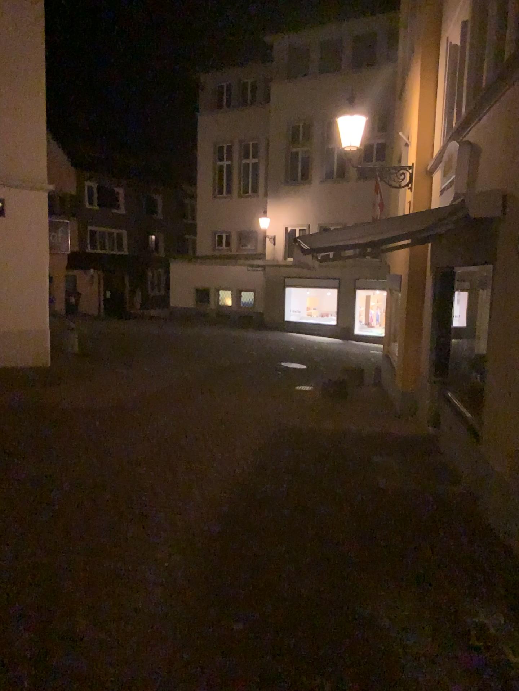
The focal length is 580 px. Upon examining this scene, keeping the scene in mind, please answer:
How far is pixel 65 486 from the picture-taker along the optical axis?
462 cm

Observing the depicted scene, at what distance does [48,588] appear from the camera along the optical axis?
10.2 ft

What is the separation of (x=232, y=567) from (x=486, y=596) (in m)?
1.48

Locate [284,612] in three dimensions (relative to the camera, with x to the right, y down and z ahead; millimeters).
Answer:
(134, 1447, 3039)

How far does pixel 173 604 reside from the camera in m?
3.09

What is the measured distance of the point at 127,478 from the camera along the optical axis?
4.96 meters

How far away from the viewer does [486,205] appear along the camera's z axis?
4.57 m

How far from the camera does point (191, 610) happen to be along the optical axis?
305cm

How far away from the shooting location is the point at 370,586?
3.35m

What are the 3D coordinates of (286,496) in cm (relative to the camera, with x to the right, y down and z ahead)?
(24, 134, 488)

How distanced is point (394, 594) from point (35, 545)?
2.19 meters

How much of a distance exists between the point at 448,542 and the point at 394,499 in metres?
0.86

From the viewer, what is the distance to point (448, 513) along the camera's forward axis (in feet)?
14.9

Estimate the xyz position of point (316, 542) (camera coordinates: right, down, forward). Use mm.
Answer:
(398, 1409, 3975)

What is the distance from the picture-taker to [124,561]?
11.5 feet
